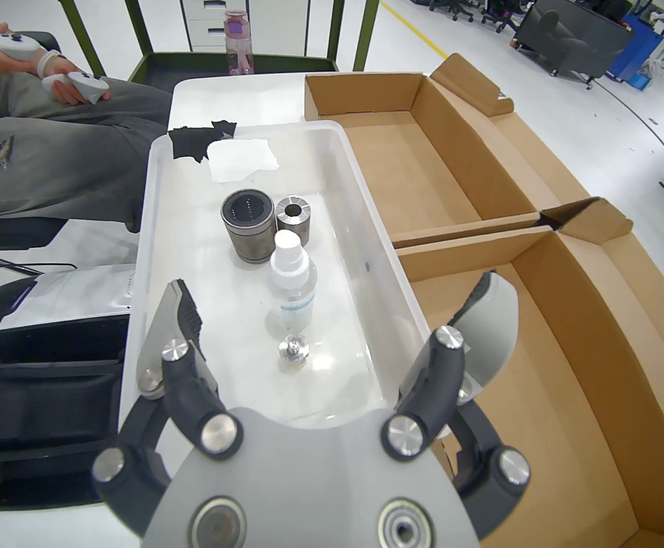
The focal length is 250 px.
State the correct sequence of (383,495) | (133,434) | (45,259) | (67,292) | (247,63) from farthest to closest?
(45,259), (247,63), (67,292), (133,434), (383,495)

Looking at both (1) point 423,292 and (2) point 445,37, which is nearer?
(1) point 423,292

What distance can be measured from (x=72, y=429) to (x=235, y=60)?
3.173 ft

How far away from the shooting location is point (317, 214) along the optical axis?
0.33m

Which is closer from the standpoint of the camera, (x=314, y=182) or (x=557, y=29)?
(x=314, y=182)

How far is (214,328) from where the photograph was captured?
25.4 centimetres

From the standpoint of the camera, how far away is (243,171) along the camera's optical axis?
29.3 cm

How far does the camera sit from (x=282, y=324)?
10.16 inches

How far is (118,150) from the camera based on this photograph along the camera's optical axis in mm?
454

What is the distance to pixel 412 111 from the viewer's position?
0.46 m

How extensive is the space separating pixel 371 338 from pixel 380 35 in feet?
10.20

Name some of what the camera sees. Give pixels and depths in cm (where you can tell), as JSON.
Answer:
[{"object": "clear white-capped spray bottle", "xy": [293, 282]}, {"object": "smaller grey metal bushing", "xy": [293, 219], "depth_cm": 26.4}, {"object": "dark steel cylindrical bearing", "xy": [246, 225], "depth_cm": 23.4}, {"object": "small silver fitting", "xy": [293, 349], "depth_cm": 24.1}, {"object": "clear plastic tray", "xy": [270, 131]}]

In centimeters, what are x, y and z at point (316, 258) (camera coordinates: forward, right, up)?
(30.1, -0.8, 0.8)

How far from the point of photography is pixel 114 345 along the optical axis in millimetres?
530

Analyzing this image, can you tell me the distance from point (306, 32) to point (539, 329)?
6.846 ft

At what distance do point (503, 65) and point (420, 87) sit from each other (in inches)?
120.21

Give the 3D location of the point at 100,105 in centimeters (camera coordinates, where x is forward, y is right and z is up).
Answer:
(47.1, -44.7, 32.6)

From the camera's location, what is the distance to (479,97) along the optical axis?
0.46m
